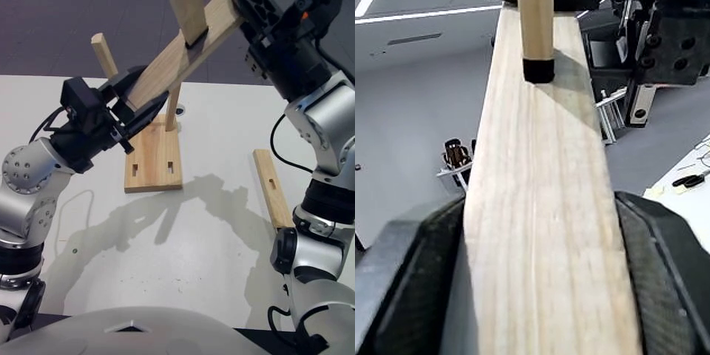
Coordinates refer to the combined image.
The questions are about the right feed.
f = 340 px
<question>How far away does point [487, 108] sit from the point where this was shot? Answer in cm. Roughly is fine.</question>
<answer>12</answer>
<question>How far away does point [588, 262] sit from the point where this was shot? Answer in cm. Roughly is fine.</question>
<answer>8</answer>
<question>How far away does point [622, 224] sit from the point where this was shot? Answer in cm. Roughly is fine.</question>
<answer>8</answer>
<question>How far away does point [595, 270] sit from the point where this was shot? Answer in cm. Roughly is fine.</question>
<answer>8</answer>
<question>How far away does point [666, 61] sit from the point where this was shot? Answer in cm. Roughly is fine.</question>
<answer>19</answer>
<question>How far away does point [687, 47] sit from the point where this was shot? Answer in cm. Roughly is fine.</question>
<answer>19</answer>
